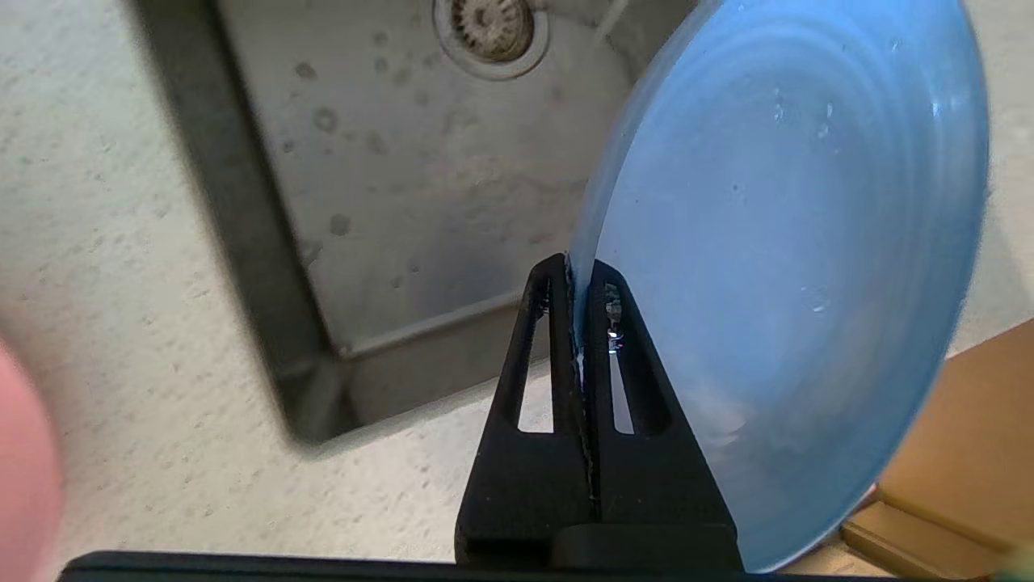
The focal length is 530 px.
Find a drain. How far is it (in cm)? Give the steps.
Location: (493, 31)
Endpoints: (439, 40), (547, 40)
Size in the image = 547 - 439 = 108 px
True size ≈ 10.7 cm
Depth = focal length · true size / size in the image = 530 · 10.7 / 108 = 52.5 cm
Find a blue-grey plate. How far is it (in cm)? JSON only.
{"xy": [784, 207], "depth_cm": 19.3}
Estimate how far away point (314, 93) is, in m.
0.466
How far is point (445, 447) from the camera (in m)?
0.298
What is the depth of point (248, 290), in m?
0.283
